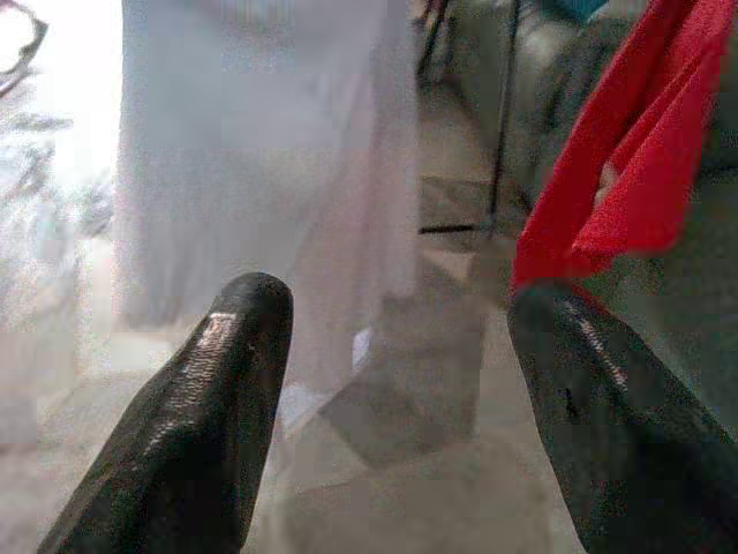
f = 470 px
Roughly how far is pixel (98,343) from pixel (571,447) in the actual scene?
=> 97.2 cm
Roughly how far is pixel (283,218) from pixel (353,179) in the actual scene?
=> 11.6 cm
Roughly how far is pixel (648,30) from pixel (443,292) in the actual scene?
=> 62.4 cm
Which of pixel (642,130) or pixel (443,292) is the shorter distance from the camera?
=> pixel (642,130)
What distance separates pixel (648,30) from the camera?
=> 44.9 cm
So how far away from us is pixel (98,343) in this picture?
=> 87.4 cm
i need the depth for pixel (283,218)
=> 39.0 cm
